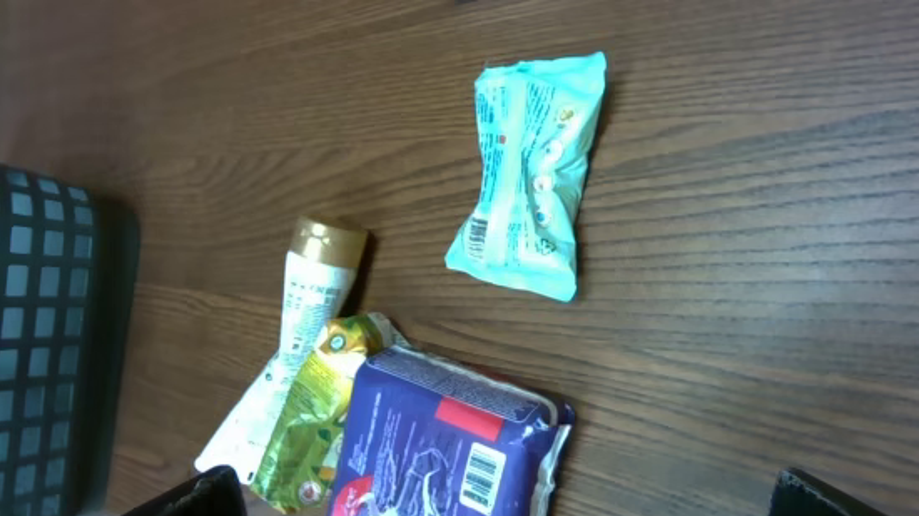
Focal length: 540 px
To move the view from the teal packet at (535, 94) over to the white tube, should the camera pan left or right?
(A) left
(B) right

(A)

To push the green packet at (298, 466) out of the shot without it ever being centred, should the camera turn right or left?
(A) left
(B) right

(B)

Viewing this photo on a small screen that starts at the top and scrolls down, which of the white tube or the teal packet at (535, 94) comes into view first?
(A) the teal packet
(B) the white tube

(A)

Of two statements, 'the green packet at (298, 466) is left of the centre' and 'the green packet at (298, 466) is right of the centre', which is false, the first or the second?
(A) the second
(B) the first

(A)

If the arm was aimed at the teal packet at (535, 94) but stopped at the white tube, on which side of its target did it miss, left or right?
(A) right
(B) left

(B)

